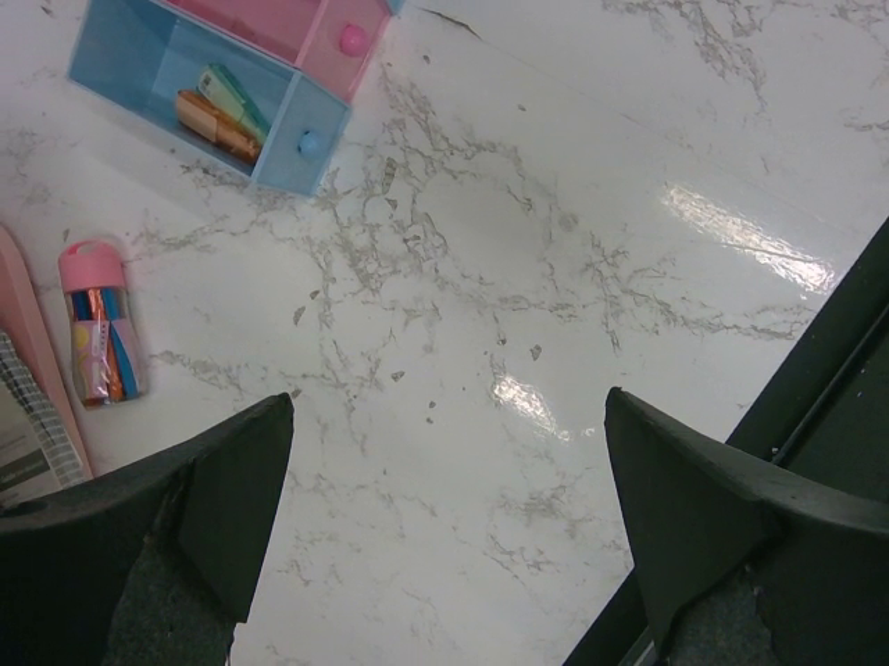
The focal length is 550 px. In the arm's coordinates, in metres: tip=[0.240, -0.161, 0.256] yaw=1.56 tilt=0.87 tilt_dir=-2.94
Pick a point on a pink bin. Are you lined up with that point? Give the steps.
Pink bin: at (325, 38)
Spot straight below the gripper: (534, 348)
Offset right in the picture ≈ -0.122 m
Offset up in the picture ≈ 0.199 m
Picture right, in the arm's axes = (cos(yaw), sin(yaw)) = (cos(1.56), sin(1.56)) = (0.011, 1.000)
Picture up, in the arm's axes = (-sin(yaw), cos(yaw)) = (-1.000, 0.011)
Move = offset right * picture right + offset up * picture up = -0.122 * (0.011, 1.000) + 0.199 * (-1.000, 0.011) = (-0.200, -0.120) m
Target = tip + move = (0.240, -0.161) + (-0.200, -0.120) = (0.040, -0.281) m
Distance to move = sqrt((-0.200)^2 + (-0.120)^2) = 0.233 m
Lined up (within 0.02 m)? 0.233 >= 0.02, so no
